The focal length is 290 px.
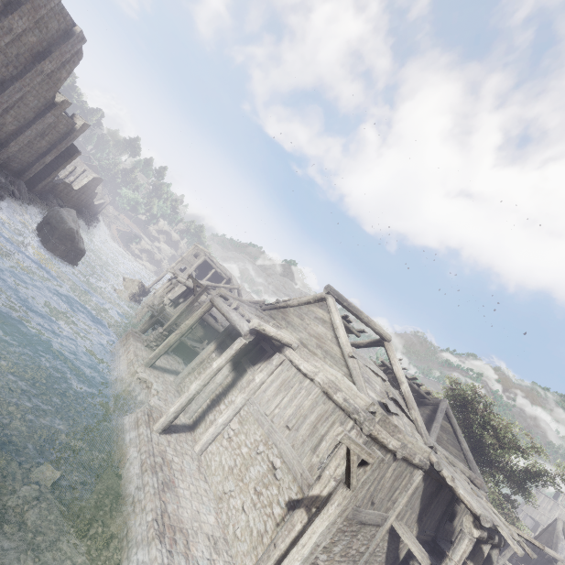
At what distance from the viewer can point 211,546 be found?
8.14m

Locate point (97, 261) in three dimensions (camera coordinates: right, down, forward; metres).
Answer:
(-23.07, -2.61, 36.65)

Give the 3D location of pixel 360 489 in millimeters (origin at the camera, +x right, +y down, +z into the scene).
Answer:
(1564, 4163, 5862)

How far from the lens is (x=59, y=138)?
30.3m

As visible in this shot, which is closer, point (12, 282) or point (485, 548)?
point (485, 548)

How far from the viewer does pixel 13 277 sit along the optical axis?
15668 millimetres

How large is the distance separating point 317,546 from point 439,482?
948 cm

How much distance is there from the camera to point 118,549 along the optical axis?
23.5ft

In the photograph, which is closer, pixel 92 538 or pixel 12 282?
pixel 92 538

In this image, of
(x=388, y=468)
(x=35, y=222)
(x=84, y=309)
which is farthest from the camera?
(x=35, y=222)

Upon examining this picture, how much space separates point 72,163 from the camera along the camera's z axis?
59094 millimetres

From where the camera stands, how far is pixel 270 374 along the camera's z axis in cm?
1227

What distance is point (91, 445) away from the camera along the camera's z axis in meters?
9.51

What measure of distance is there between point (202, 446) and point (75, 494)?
4.62 meters

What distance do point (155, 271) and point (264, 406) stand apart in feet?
226

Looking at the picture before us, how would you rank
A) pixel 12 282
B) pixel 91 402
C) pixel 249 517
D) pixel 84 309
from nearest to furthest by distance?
pixel 249 517 < pixel 91 402 < pixel 12 282 < pixel 84 309

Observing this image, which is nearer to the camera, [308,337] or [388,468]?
[388,468]

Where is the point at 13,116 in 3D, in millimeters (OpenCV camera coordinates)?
(-21723, -13361, 23808)

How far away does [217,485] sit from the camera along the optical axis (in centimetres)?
1030

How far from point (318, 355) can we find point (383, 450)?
3830 mm

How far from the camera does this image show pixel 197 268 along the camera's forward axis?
44.3 m

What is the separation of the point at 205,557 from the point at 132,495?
2.57 metres

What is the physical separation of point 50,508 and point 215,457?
5319mm
